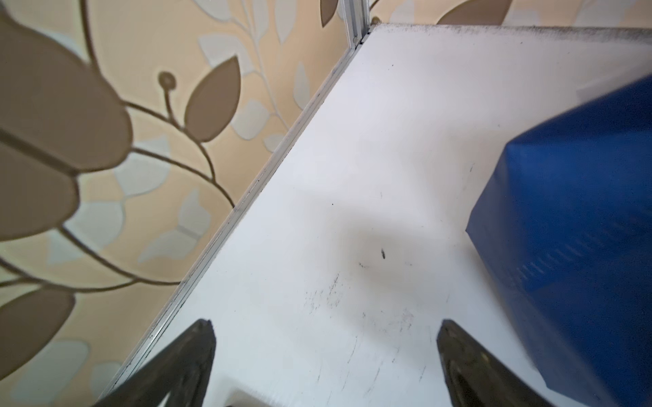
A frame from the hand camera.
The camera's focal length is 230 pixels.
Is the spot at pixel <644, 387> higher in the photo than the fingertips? no
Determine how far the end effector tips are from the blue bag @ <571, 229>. 11.1 cm
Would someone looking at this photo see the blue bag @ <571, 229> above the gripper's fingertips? yes
